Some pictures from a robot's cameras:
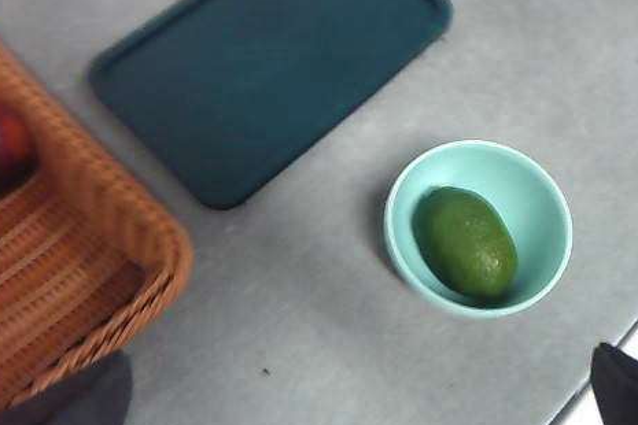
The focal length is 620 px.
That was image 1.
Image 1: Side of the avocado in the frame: right.
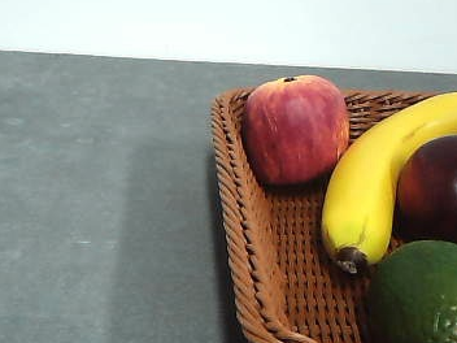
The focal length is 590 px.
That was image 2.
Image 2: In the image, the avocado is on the right.
